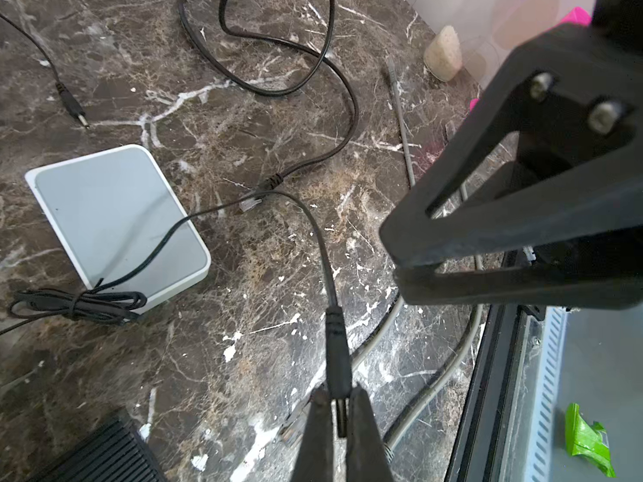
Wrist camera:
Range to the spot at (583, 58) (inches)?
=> around 3.0 inches
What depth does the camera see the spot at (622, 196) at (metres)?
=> around 0.060 metres
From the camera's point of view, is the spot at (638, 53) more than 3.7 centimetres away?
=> yes
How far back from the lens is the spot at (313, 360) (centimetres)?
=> around 24.4 centimetres
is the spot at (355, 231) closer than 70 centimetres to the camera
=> yes
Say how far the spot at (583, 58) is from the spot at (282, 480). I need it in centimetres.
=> around 26.4 centimetres
